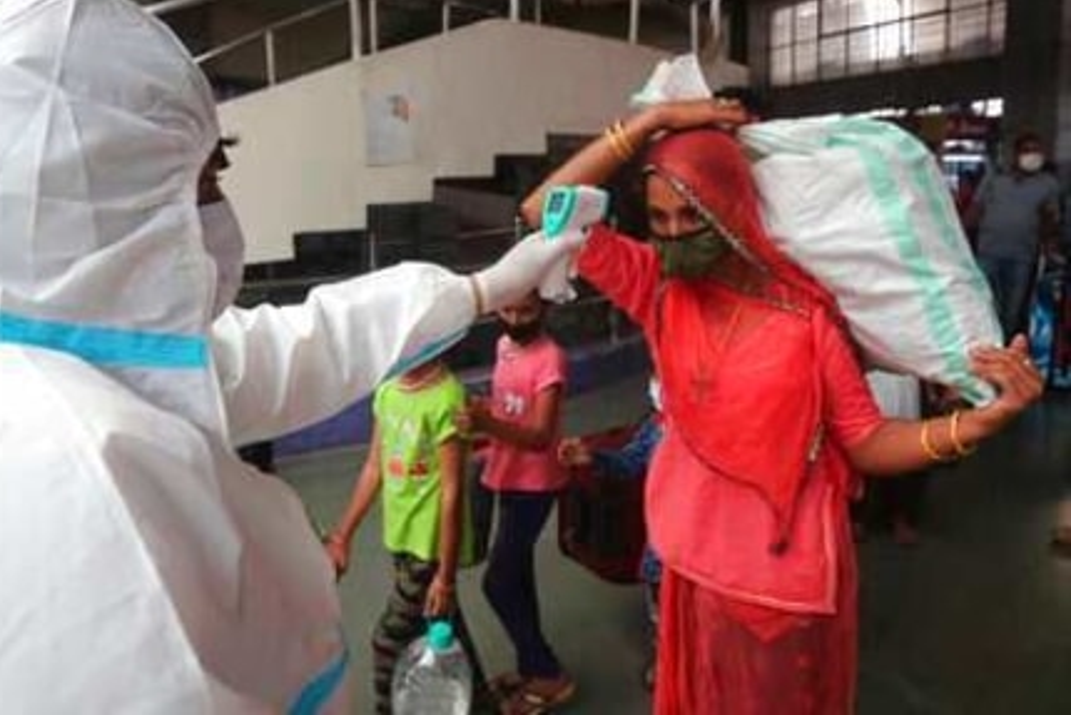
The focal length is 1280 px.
depth of the face mask seen at x=222, y=250 (feet): 4
the white glove seen at x=529, y=272 depth from viewpoint (feet): 6
the handbag seen at x=603, y=511 longest visible dimension (feet): 1
the handbag seen at x=603, y=511 distance from viewpoint (feet): 10
